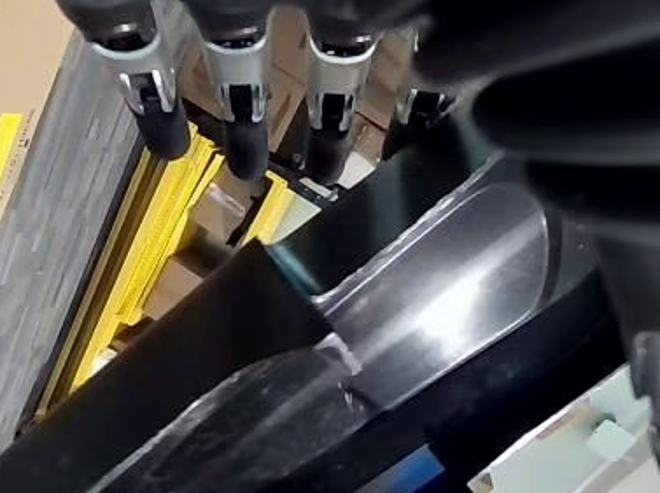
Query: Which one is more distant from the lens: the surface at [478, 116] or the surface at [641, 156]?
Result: surface at [478, 116]
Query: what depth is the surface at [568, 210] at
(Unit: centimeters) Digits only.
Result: 7.3
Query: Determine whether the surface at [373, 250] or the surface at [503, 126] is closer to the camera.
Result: surface at [503, 126]
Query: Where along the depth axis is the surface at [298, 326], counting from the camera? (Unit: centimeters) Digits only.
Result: 13.3
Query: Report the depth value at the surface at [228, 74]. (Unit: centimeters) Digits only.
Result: 14.9
